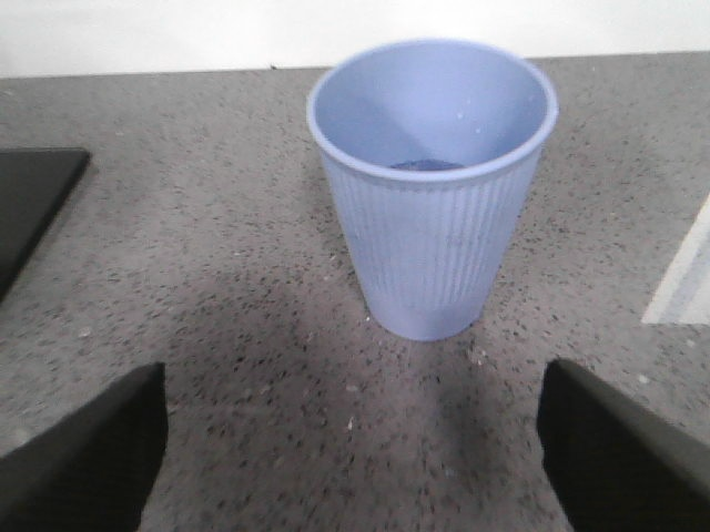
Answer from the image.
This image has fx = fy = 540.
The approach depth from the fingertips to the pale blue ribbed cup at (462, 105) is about 4 inches.
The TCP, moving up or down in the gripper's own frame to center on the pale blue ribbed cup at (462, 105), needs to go 2 inches up.
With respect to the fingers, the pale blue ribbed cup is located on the right.
